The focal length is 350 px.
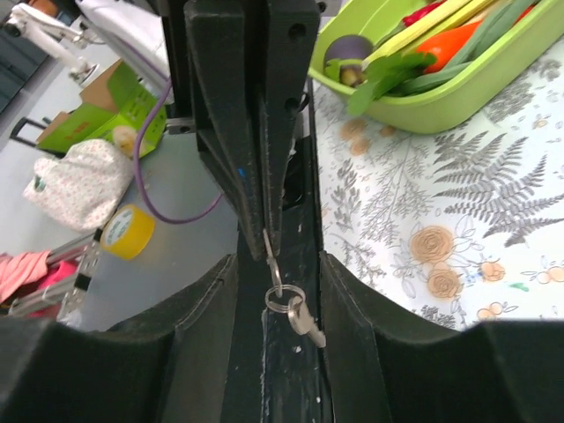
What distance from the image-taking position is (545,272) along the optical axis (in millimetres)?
268

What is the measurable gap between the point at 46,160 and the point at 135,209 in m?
0.26

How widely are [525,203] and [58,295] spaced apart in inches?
31.54

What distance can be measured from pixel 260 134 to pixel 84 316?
24.39 inches

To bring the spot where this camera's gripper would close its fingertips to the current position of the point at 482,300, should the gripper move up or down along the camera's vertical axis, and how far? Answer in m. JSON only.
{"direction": "down", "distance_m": 0.051}

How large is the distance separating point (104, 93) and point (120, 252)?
1.214 feet

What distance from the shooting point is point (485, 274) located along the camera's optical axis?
0.29 meters

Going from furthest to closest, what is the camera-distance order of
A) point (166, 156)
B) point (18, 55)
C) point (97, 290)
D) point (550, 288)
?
point (18, 55), point (166, 156), point (97, 290), point (550, 288)

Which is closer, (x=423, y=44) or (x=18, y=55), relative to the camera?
(x=423, y=44)

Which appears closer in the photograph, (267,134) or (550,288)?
(267,134)

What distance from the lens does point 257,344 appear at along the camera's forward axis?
1.252 feet

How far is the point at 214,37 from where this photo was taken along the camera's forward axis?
0.14 m

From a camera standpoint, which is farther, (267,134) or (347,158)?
(347,158)

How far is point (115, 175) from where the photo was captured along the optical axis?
2.528 feet

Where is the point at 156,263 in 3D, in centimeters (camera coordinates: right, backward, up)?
(-21.3, -58.3, -8.0)

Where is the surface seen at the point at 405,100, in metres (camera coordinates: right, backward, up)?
(0.121, -0.337, 0.112)

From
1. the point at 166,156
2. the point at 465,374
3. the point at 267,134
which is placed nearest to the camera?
the point at 465,374

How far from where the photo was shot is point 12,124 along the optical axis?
2.23 meters

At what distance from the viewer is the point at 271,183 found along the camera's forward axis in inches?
6.81

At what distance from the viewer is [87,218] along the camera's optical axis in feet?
2.52

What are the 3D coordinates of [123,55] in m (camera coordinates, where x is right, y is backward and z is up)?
(-0.312, -0.675, 0.316)

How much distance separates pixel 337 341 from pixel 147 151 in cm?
83.8

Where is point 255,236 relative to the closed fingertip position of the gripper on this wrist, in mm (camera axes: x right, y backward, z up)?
(-13, -32, 8)

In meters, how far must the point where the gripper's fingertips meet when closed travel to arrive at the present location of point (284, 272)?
0.27

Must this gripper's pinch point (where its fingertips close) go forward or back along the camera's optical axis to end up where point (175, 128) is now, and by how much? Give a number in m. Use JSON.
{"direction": "forward", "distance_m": 0.058}

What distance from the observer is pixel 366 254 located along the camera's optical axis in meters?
0.36

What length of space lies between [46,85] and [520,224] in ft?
9.81
